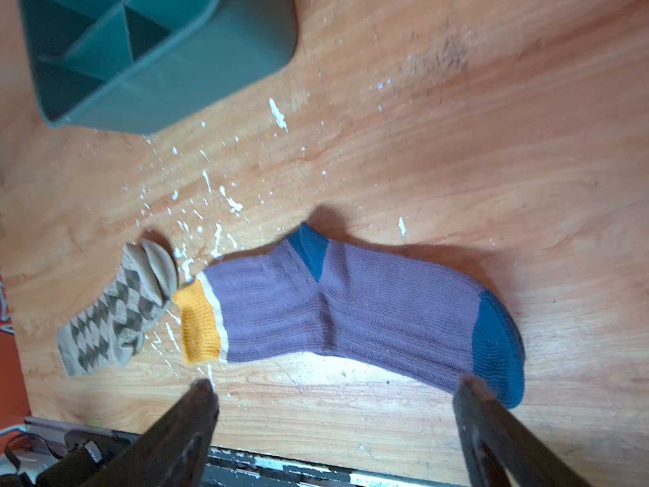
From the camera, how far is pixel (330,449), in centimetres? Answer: That's 24.7 cm.
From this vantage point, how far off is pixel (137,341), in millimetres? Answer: Maybe 366 mm.
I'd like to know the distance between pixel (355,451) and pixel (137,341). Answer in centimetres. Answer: About 30.1 cm apart.
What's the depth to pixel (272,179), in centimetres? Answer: The depth is 24.4 cm.
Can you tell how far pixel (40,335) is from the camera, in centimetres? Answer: It's roughly 53.0 cm from the lens.
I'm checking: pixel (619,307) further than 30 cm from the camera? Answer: no
